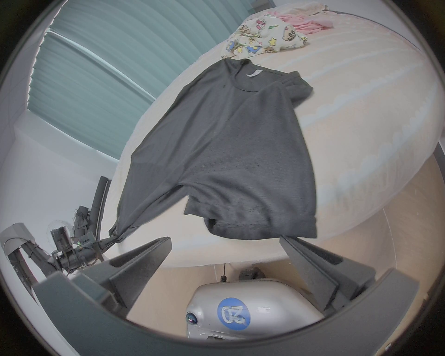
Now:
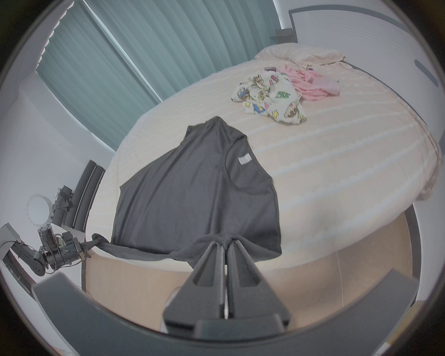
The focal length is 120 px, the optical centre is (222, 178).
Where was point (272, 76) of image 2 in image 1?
[257, 21]
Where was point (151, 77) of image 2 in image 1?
[141, 80]
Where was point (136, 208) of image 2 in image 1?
[134, 194]
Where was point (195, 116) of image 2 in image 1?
hidden
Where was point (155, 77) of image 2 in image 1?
[144, 78]
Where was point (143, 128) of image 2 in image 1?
[142, 125]
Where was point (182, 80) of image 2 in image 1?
[172, 73]
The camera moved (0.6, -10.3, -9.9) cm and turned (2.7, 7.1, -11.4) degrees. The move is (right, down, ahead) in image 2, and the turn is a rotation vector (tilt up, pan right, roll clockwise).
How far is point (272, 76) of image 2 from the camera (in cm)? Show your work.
In image 1: (257, 21)
Lens distortion: too large to triangulate
Estimated depth ~ 33.4 cm
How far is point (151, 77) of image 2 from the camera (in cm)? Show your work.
In image 1: (141, 80)
Lens distortion: too large to triangulate
Estimated depth ~ 110.1 cm
